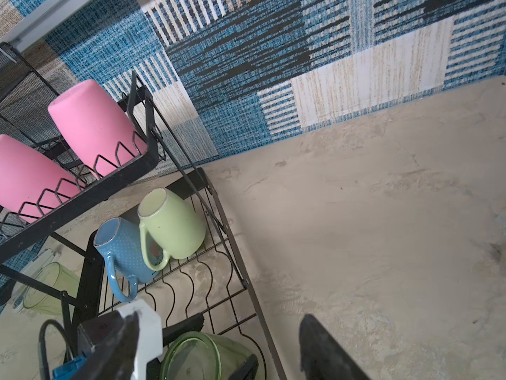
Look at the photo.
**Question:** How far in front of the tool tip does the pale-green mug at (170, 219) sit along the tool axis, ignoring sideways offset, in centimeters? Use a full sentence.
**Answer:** The approach depth from the fingertips to the pale-green mug at (170, 219) is about 25.5 centimeters.

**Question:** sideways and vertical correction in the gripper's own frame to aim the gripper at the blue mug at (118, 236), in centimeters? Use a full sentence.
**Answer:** The in-plane displacement from the gripper axis to the blue mug at (118, 236) amounts to 16.2 centimeters to the left and 13.3 centimeters down.

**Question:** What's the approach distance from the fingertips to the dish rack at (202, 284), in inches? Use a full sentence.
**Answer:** The gripper's remaining advance to be level with the dish rack at (202, 284) is 9.0 inches.

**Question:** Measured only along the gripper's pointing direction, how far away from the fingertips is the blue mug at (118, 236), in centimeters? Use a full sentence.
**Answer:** Projected onto the approach axis, the distance from the fingertips to the blue mug at (118, 236) comes to 24.5 centimeters.

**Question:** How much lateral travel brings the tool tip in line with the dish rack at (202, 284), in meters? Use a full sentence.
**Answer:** Lining my fingers up with the dish rack at (202, 284) takes a sideways move of 0.029 meters to the left.

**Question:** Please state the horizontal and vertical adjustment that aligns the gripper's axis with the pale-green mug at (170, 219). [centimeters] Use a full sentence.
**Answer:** In the end effector's frame, pointing the fingers straight at the pale-green mug at (170, 219) calls for a shift of 7.9 centimeters to the left and 10.9 centimeters down.

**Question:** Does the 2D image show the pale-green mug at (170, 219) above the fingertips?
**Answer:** Yes.

